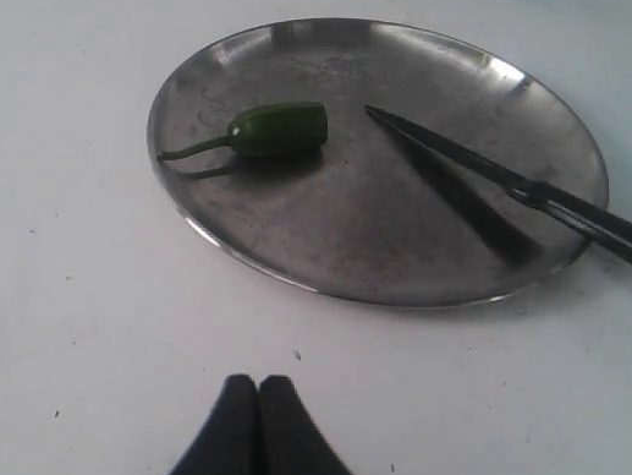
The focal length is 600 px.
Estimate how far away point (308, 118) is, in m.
0.336
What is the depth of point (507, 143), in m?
0.359
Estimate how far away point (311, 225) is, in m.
0.303
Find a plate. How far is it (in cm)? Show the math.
Location: (374, 238)
Endpoints: (146, 126), (607, 199)
Size in pixels = √((607 - 146)² + (199 - 126)²) = 467 px
Physical size ≈ 25.3 cm
Distance = focal length · physical size / size in pixels = 600 · 25.3 / 467 = 32.5 cm
